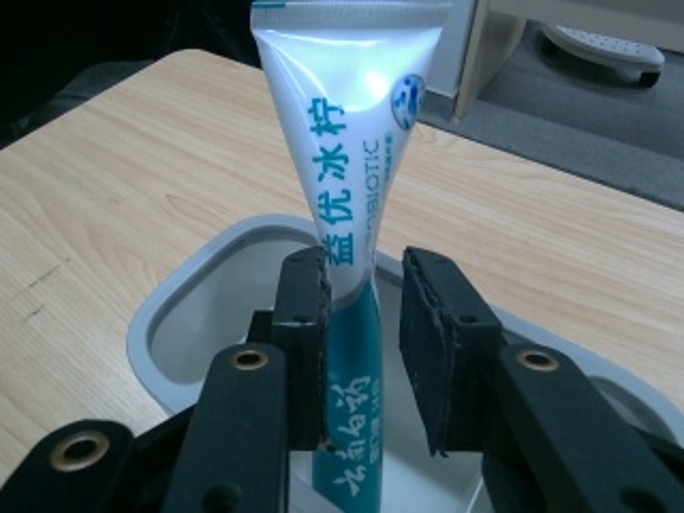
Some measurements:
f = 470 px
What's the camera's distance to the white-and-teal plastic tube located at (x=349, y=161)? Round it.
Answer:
3 in
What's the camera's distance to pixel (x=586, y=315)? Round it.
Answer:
11 in
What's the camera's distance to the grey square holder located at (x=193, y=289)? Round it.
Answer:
6 in
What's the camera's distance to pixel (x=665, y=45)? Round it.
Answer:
42 in
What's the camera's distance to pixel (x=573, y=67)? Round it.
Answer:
64 in
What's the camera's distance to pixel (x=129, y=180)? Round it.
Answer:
14 in
